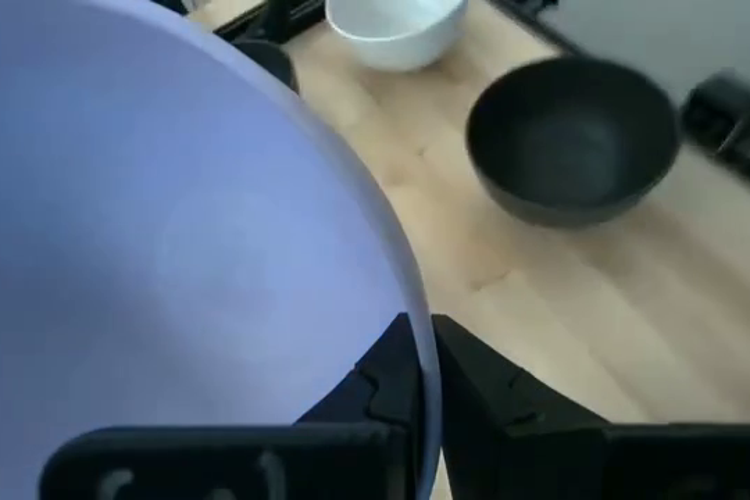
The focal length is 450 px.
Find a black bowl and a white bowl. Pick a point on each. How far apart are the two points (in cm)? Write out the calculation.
Black bowl: at (571, 129), depth ≈ 38.9 cm
White bowl: at (396, 47), depth ≈ 44.0 cm
Gap in the image plane ≈ 17.8 cm
Depth gap = 44.0 - 38.9 = 5.1 cm
Total distance = sqrt(gap in the image plane^2 + depth gap^2) = sqrt(17.8^2 + 5.1^2) = 18.5 cm
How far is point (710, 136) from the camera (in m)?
0.36
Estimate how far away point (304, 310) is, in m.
0.12
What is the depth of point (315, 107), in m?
0.51
